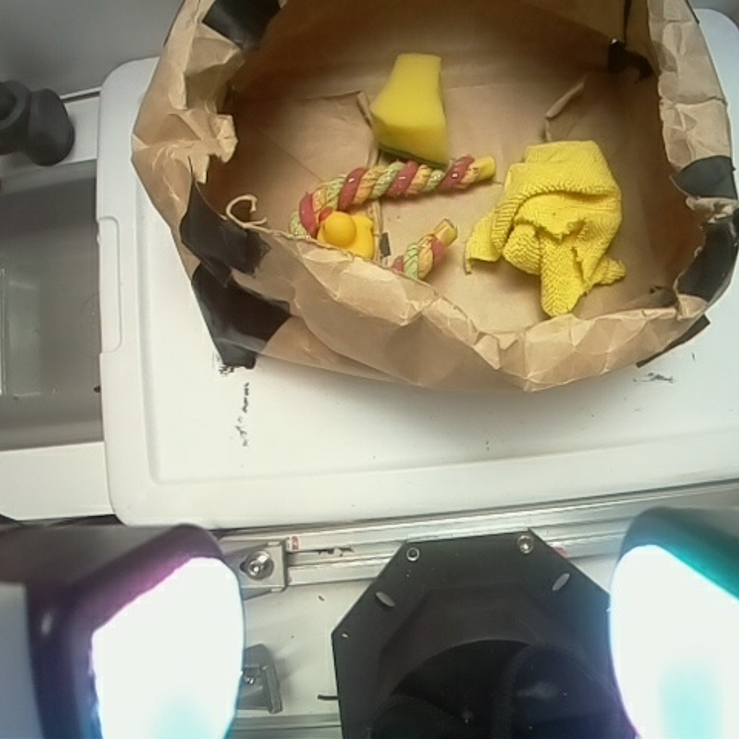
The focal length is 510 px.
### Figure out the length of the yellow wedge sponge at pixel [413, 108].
It comes to about 6.0 centimetres.

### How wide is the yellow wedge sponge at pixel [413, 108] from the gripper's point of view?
The yellow wedge sponge at pixel [413, 108]: about 3.8 centimetres.

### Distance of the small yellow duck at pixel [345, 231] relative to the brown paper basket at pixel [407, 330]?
About 11.5 centimetres.

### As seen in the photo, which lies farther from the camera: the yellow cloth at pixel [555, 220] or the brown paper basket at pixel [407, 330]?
The yellow cloth is farther.

